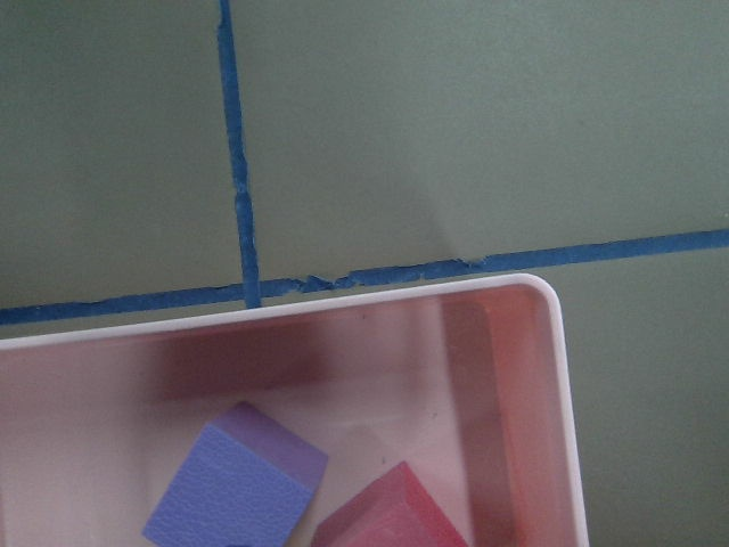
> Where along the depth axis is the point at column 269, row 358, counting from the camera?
About 12.3in from the camera.
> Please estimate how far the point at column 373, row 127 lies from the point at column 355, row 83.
They're about 1.1in apart.
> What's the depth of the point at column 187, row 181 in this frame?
12.7in.
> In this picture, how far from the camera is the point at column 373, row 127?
12.4in or so.
